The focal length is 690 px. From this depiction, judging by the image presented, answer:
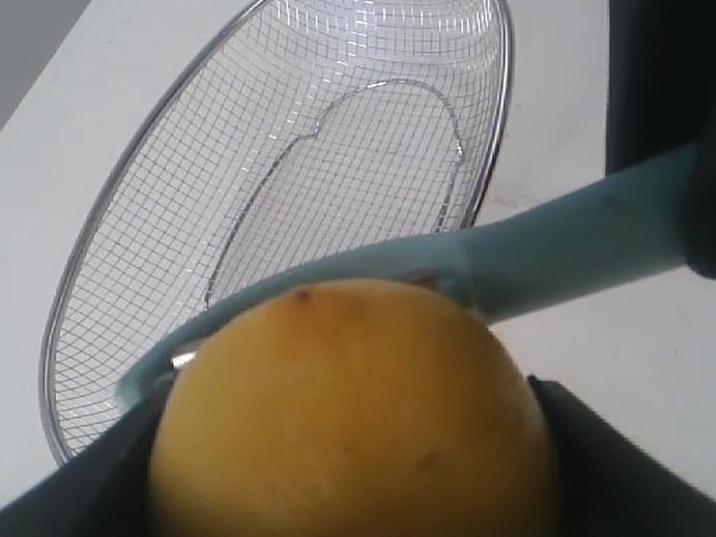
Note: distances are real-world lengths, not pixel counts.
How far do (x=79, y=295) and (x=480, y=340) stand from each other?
31.0cm

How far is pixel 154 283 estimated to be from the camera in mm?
392

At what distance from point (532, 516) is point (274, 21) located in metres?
0.37

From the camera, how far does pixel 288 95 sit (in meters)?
0.42

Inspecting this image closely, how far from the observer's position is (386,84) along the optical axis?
40.3cm

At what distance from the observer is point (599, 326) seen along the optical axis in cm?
29.1

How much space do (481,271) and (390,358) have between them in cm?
3.9

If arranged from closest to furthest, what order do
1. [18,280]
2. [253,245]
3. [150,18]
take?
1. [253,245]
2. [18,280]
3. [150,18]

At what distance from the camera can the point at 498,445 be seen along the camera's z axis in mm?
87

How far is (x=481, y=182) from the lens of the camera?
0.28 metres

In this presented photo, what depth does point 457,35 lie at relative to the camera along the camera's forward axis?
36.5cm

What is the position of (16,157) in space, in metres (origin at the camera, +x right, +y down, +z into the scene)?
(-0.281, -0.092, 0.566)

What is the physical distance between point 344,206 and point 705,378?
0.20 m

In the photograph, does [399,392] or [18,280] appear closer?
[399,392]

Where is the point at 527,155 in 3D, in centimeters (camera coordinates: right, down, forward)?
(8.6, -5.7, 34.7)

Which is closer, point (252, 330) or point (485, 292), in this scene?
point (252, 330)

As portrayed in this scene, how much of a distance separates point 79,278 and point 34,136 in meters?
0.26

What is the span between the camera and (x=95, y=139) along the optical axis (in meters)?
0.52

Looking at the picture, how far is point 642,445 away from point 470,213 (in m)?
0.11

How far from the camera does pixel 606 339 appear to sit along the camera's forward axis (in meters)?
0.29

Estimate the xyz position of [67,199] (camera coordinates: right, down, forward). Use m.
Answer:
(-0.213, -0.051, 0.505)

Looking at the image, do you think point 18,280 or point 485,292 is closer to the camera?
point 485,292

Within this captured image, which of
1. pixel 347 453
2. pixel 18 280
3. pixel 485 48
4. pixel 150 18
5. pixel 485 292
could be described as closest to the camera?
pixel 347 453
